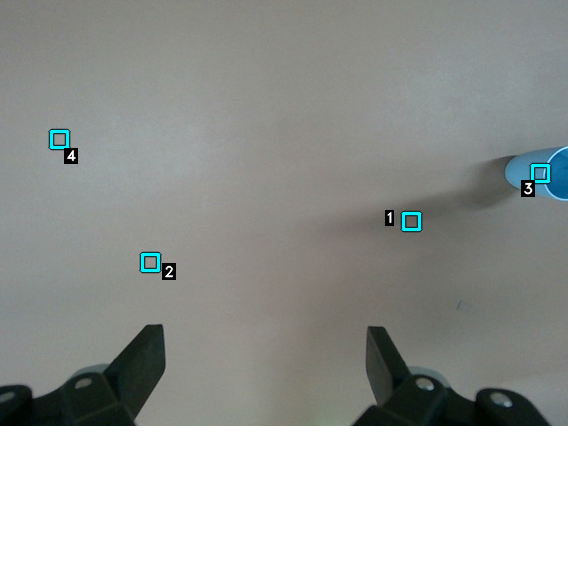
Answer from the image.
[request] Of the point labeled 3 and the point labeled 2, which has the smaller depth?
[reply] the point labeled 3
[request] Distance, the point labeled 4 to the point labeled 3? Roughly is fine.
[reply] about 739 millimetres
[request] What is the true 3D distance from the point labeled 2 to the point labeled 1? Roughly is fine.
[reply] about 459 millimetres
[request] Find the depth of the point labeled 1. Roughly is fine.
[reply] about 595 millimetres
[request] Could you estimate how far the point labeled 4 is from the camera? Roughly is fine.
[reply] about 556 millimetres
